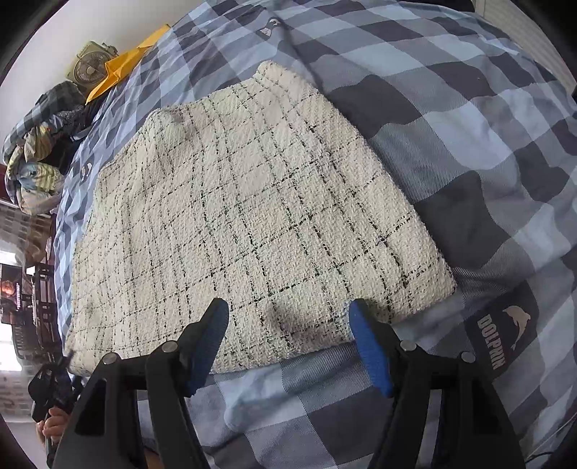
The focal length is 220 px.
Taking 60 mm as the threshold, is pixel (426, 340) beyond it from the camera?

yes

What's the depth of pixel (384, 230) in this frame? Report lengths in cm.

Close to 12 cm.

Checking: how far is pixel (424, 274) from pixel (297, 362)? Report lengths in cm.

It comes to 10 cm.

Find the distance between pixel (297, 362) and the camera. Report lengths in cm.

14 cm, roughly.

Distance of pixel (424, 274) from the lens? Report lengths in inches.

I'd say 4 in.

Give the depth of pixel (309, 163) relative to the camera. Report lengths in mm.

Around 149 mm.

